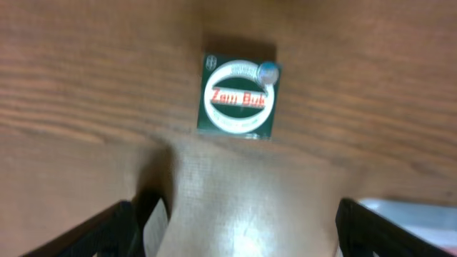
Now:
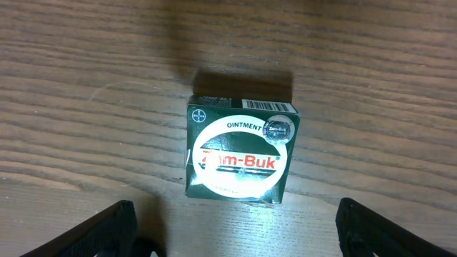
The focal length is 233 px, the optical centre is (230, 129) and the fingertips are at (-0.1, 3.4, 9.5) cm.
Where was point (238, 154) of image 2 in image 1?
[239, 91]
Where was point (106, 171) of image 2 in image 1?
[129, 124]
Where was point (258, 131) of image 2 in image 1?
[253, 73]
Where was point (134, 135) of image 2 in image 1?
[156, 91]
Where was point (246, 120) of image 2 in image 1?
[245, 64]
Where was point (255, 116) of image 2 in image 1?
[251, 61]
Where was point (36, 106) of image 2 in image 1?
[83, 66]
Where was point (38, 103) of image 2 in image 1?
[85, 64]
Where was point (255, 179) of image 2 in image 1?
[250, 114]
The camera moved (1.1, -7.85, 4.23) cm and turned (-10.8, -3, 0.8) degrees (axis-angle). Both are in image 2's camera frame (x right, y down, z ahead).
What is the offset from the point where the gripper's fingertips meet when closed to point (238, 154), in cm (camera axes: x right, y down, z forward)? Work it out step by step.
In image 1: (239, 91)
Lens distortion: small
Without the rotation = (239, 91) rotated by (10.8, 3, -0.8) degrees = (251, 43)
Parallax in y = 43 - 154 = -111 px
Pixels from centre = 43 - 129 = -86 px
Depth = (focal length × move down - pixels from centre × move ahead) / parallax = (233 × (-7.85) - (-86) × 4.23) / (-111) = (-1829.05 - (-363.78)) / (-111) = -1465.27 / (-111) = 13.2 cm
Right of the camera = (x - centre x) × depth / focal length = (238 - 230) × 13.2 / 233 = 0.5 cm
Down from the camera = (y - centre y) × depth / focal length = (154 - 129) × 13.2 / 233 = 1.4 cm
From the fingertips = (right, down, depth) - fingertips = (0.5, 1.4, 13.2) - (-0.1, 3.4, 9.5) = (0.6, -2.0, 3.7) cm
Would the fingertips close on that exact spot? no
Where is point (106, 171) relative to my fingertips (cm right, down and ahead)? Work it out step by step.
In image 1: (129, 124)
Lens distortion: small
Without the rotation = (129, 124) rotated by (10.8, 3, -0.8) degrees = (141, 81)
Parallax in y = 81 - 171 = -90 px
Pixels from centre = 81 - 129 = -48 px
Depth = (focal length × move down - pixels from centre × move ahead) / parallax = (233 × (-7.85) - (-48) × 4.23) / (-90) = (-1829.05 - (-203.04)) / (-90) = -1626.01 / (-90) = 18.1 cm
Right of the camera ≈ -9.8 cm
Down from the camera ≈ 3.3 cm
From the fingertips = (right, down, depth) - fingertips = (-9.8, 3.3, 18.1) - (-0.1, 3.4, 9.5) = (-9.7, -0.1, 8.6) cm
Would the fingertips close on that exact spot? no
